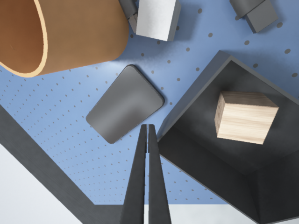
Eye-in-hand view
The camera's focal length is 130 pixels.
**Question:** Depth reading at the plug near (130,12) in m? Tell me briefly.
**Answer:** 0.139 metres from the camera.

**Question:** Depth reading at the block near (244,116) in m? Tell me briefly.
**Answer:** 0.119 metres from the camera.

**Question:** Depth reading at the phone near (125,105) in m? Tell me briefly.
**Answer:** 0.202 metres from the camera.

